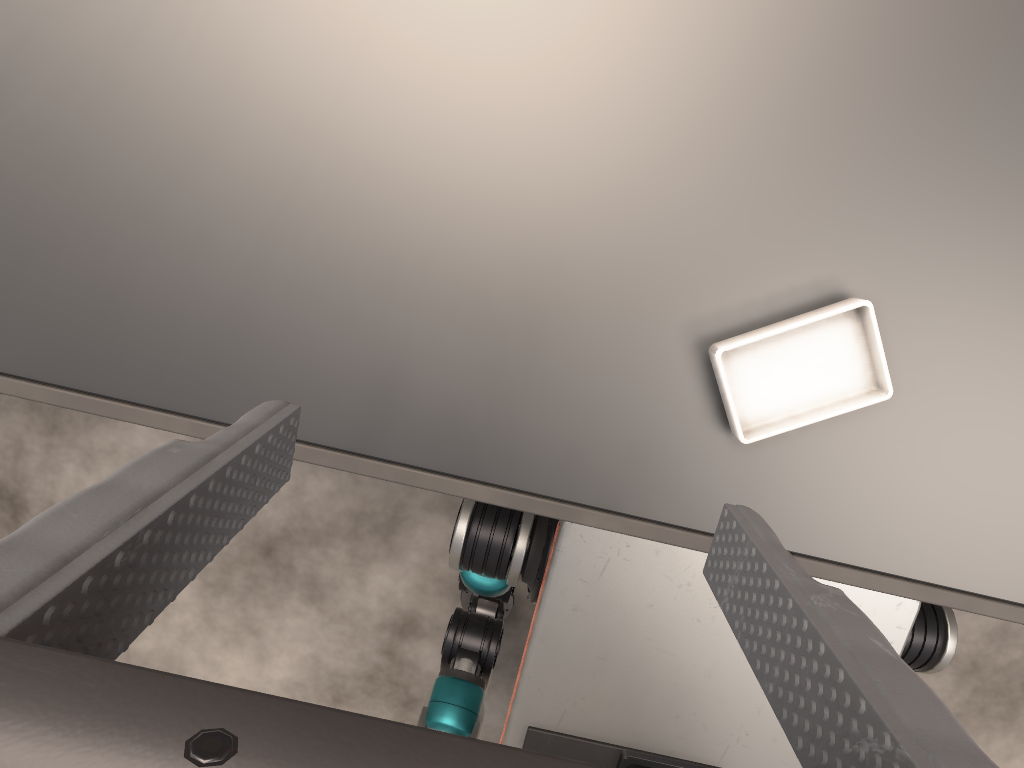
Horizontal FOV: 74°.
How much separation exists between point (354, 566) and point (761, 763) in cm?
81.7

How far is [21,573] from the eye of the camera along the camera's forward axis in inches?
3.84

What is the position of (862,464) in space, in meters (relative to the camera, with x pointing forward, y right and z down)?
(0.415, 0.214, 0.049)

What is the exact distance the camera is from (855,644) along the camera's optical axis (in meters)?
0.135

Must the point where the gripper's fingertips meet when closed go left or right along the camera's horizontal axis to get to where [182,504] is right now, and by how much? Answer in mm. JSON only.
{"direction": "left", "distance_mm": 62}

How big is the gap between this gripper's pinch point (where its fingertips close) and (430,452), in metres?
0.219

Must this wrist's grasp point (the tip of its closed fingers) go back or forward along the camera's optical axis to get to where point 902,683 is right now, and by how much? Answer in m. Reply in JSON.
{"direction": "back", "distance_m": 0.081}

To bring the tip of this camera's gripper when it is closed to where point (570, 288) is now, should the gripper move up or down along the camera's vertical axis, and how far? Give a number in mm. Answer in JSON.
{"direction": "up", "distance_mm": 88}

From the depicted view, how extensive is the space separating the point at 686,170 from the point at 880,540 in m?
0.259

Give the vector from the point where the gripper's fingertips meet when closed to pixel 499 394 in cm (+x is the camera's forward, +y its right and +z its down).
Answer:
(20.5, -0.6, -2.6)

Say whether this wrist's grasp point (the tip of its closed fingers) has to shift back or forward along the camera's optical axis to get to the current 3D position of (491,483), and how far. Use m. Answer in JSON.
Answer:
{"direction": "forward", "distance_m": 0.217}

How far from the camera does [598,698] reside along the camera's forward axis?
680mm

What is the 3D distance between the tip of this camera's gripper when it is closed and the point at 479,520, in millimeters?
522

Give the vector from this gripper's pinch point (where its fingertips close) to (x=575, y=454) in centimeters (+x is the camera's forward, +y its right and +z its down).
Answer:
(21.2, 4.1, 1.1)

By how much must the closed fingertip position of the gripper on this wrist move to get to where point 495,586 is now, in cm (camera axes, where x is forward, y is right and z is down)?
(59.1, -1.8, 20.5)

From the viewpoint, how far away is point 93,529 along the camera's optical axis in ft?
0.369

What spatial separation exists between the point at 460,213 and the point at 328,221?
0.076 metres

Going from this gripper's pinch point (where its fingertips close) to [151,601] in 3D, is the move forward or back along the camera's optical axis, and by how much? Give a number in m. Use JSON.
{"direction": "back", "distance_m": 0.079}

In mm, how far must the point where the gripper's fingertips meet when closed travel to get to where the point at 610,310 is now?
215

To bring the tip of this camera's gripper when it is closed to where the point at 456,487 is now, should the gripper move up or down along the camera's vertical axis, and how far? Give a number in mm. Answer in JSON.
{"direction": "down", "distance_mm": 32}
